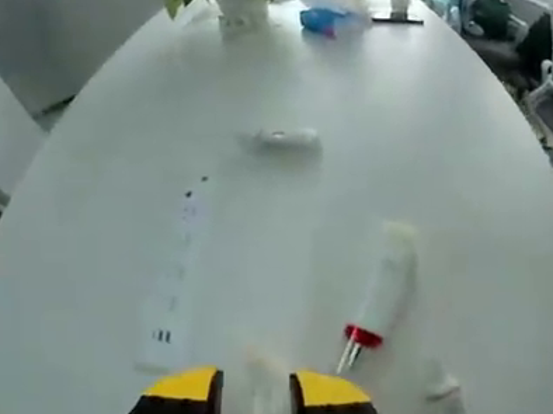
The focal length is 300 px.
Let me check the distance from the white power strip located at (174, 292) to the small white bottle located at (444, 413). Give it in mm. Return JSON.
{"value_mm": 323}
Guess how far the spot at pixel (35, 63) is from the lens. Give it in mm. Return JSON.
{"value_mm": 1853}
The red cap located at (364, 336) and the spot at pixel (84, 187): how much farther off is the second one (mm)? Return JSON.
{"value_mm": 240}
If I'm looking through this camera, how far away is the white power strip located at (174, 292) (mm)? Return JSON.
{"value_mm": 332}
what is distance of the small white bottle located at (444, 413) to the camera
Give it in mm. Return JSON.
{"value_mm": 189}
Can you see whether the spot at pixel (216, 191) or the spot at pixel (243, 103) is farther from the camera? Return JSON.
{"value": "spot at pixel (243, 103)"}
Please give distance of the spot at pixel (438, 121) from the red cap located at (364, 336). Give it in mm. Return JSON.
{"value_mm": 370}
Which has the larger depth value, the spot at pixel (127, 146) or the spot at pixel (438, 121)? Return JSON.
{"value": "spot at pixel (127, 146)"}
